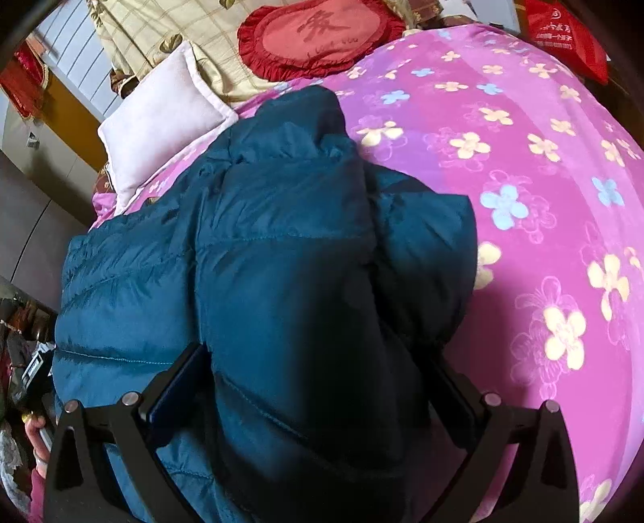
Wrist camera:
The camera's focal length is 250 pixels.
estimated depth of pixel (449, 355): 10.7 cm
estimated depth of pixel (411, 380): 8.4 cm
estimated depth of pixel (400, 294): 9.6 cm
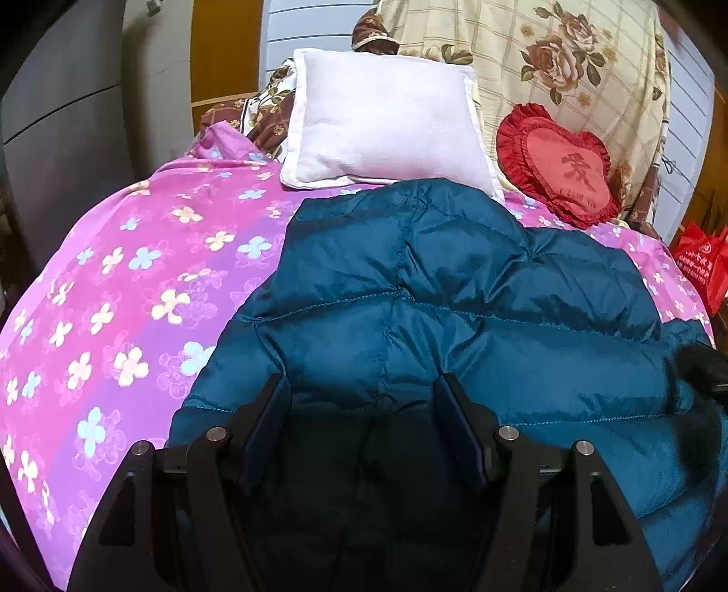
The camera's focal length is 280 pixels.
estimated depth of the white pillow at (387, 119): 40.9 cm
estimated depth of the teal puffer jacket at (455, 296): 14.9 cm
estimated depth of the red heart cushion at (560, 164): 53.9 cm
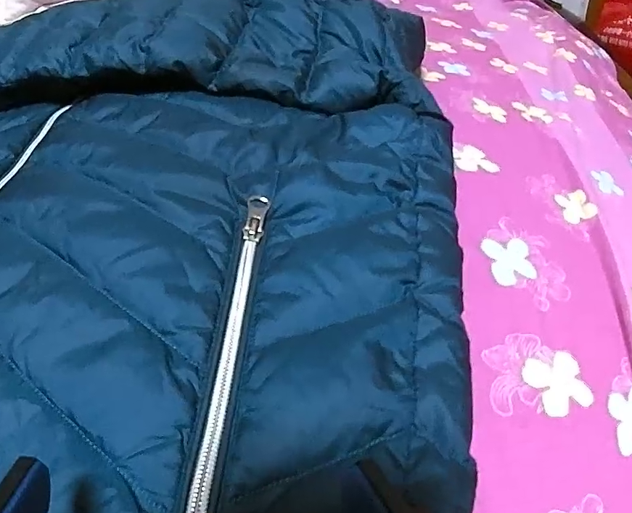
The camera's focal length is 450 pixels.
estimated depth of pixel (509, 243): 25.6 cm
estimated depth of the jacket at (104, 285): 17.1 cm
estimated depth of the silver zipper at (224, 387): 15.0 cm
